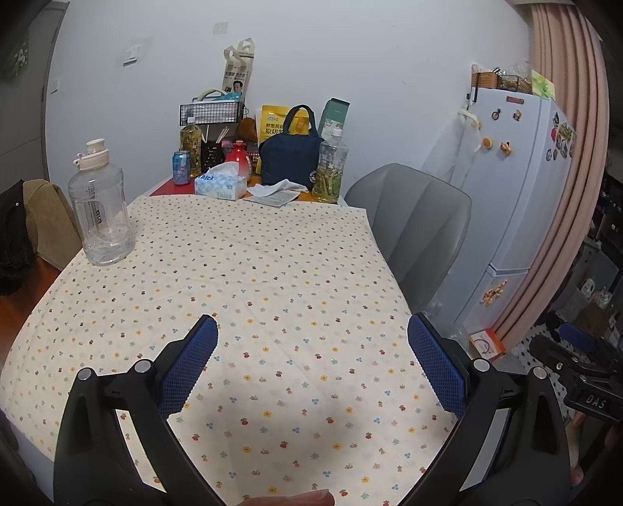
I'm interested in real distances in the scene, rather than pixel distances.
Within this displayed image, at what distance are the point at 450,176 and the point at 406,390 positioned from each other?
1.263 metres

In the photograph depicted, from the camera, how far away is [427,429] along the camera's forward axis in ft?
0.647

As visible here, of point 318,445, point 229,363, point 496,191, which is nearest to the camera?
point 318,445

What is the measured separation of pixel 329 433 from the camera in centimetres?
19.5

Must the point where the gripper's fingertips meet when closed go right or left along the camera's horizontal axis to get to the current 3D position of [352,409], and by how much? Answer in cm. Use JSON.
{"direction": "right", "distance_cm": 4.6}

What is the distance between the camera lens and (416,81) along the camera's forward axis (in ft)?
2.943

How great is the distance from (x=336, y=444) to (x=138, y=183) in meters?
1.348

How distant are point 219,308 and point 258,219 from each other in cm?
29.5

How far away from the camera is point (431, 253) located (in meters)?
0.666

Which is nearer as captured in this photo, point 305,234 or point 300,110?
point 305,234

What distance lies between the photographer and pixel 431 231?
27.33 inches

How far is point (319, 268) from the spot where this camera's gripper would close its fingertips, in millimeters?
313

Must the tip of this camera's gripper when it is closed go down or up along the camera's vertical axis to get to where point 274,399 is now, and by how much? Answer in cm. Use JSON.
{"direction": "down", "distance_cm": 12.9}

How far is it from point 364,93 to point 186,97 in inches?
32.58

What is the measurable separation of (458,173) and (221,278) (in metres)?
1.243

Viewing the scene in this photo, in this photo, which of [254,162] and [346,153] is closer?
[346,153]

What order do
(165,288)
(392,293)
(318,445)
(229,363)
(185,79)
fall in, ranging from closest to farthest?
(318,445) → (229,363) → (165,288) → (392,293) → (185,79)

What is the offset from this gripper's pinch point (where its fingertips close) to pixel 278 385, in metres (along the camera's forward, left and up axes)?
(0.108, 0.037, -0.119)

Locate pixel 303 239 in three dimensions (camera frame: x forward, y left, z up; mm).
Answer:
(525, 18, 23)

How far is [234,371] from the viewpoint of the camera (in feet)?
0.795

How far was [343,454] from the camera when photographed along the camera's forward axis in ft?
0.572

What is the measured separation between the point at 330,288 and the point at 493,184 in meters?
1.025

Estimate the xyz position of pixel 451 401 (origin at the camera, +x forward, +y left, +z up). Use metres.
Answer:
(0.061, -0.049, -0.054)

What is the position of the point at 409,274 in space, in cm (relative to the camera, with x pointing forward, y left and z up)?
(74.8, -32.4, -8.3)

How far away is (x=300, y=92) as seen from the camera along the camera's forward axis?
90.3 centimetres

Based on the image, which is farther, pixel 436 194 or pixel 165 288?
pixel 436 194

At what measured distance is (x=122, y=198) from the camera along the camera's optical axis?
33.9cm
